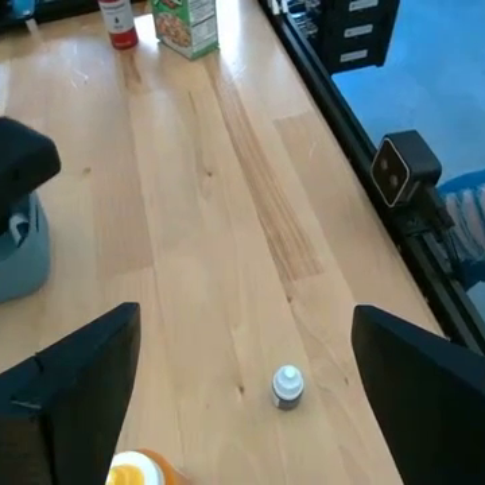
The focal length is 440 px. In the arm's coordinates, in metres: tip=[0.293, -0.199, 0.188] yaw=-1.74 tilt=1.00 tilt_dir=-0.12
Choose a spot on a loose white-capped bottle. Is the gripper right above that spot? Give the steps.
Loose white-capped bottle: pixel (287, 387)
Spot straight below the gripper: (247, 471)
Gap right in the image: about 0.025 m
Gap up in the image: about 0.038 m
Image right, in the arm's axes = (cos(yaw), sin(yaw)) = (cos(-1.74), sin(-1.74)) = (-0.168, -0.986)
Image up, in the arm's axes = (-sin(yaw), cos(yaw)) = (0.986, -0.168)
Move = gap right * image right + gap up * image up = 0.025 * (-0.168, -0.986) + 0.038 * (0.986, -0.168) = (0.033, -0.031) m
Target = tip + move = (0.293, -0.199) + (0.033, -0.031) = (0.326, -0.230) m
Distance to move = sqrt(0.033^2 + (-0.031)^2) = 0.045 m
Lined up (within 0.02 m)? 0.045 >= 0.02, so no
